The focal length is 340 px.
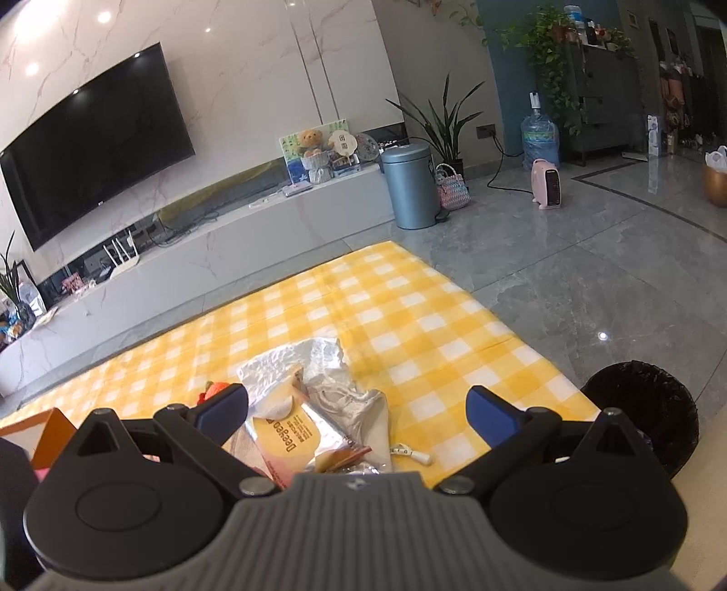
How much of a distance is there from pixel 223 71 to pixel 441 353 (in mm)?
1809

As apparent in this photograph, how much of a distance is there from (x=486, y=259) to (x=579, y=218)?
62.3cm

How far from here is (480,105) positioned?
1.900m

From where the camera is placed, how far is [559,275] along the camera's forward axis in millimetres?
1052

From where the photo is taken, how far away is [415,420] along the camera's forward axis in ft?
0.970

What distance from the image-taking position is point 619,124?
190.6 cm

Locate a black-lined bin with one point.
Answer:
[644, 409]

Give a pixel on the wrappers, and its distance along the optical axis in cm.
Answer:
(299,423), 26.5 cm

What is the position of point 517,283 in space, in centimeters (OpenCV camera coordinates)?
(54.7, -7.7, 108.6)

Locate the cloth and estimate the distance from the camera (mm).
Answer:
(409,318), 418 mm

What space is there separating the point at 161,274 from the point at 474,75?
224.9 centimetres

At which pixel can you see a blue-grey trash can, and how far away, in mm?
(409, 186), 1530 mm

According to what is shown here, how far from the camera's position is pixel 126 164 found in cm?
133.9

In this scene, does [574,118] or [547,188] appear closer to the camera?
[547,188]

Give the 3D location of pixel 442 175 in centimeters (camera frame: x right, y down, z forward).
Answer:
(46.6, -72.5, 175.9)

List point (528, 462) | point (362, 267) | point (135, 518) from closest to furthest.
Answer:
point (135, 518), point (528, 462), point (362, 267)

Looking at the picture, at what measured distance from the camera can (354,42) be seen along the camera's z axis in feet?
4.893

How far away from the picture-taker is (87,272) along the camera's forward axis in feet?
5.202

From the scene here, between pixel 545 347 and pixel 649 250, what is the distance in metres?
0.788

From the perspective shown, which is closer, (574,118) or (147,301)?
(147,301)

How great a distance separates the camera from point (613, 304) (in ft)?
2.824
